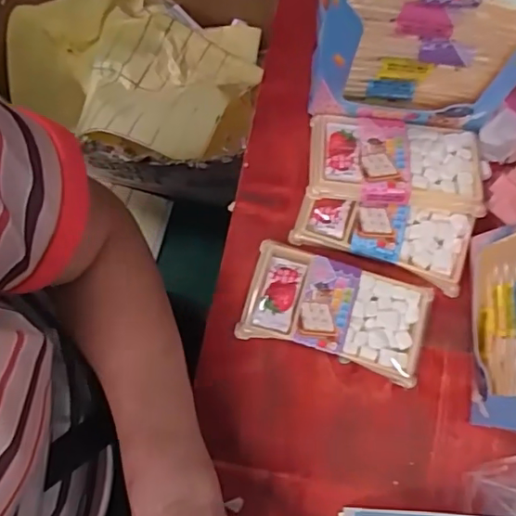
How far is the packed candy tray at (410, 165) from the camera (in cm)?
43.7
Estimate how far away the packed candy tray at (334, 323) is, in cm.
41.0
